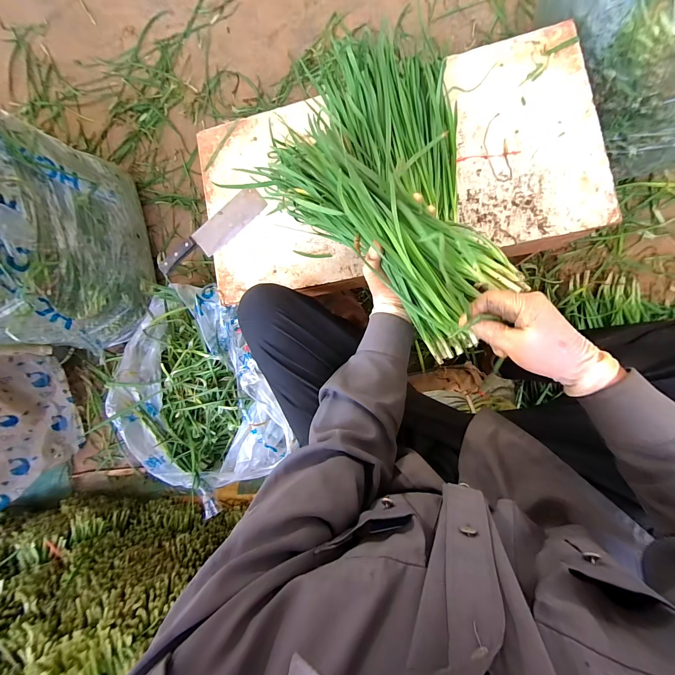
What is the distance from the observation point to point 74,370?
3.396 ft

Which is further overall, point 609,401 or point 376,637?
point 609,401

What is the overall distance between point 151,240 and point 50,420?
0.665 meters

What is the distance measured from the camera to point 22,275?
1.993 feet

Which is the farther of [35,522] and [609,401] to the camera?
[35,522]

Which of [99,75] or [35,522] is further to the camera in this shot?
[99,75]

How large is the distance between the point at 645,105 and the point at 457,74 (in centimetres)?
37.4

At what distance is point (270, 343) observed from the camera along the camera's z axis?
0.466m

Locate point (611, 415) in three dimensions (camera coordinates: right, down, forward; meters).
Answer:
(0.288, 0.082, 0.318)

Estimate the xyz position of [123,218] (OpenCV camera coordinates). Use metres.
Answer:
(-0.631, -0.352, 0.892)

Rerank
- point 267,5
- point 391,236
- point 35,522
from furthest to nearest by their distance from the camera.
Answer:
point 267,5 > point 35,522 > point 391,236

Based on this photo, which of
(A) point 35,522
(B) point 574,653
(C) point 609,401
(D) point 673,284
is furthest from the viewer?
(A) point 35,522

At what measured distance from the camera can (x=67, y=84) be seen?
1140mm

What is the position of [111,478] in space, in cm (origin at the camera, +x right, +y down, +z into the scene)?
(-78.3, 48.8, 104.9)

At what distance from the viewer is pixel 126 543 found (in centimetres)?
82.2

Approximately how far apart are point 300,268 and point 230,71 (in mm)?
898

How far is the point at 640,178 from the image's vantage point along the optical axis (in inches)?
32.52

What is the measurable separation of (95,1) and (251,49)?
70.7 centimetres

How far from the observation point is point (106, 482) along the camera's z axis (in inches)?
41.50

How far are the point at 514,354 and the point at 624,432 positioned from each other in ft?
0.428

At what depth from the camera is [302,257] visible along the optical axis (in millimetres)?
627

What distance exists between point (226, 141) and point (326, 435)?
66.1 cm

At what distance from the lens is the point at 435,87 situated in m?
0.572
